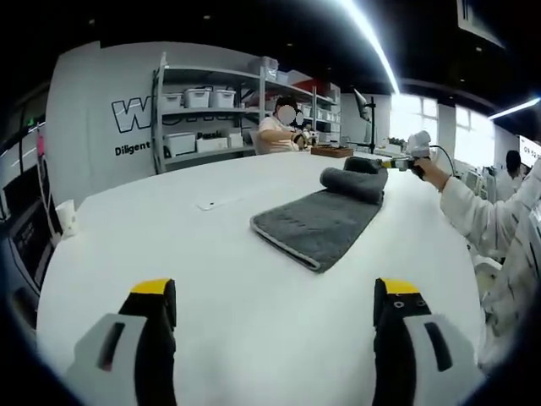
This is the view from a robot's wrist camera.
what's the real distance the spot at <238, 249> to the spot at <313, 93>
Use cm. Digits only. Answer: 396.8
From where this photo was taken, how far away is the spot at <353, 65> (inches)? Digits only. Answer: 134.6
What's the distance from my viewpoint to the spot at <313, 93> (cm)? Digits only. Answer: 327.4
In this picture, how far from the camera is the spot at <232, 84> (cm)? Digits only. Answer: 254.9
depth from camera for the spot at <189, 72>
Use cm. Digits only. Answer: 161.0
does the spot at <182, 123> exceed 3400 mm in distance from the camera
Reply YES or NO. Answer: NO
